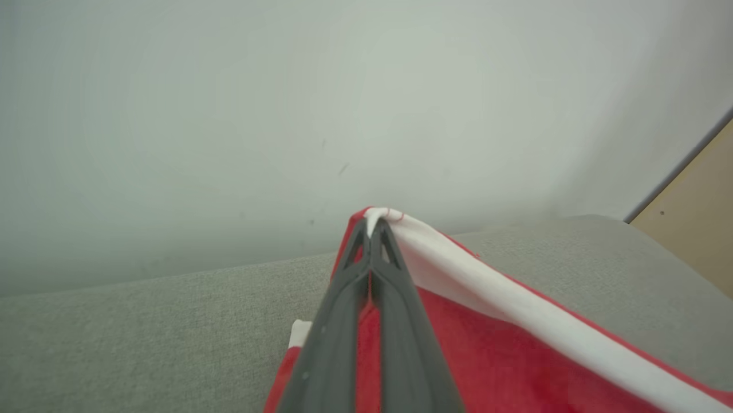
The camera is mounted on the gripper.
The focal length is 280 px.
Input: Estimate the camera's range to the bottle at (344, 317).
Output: not found
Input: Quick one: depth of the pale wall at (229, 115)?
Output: 24.1cm
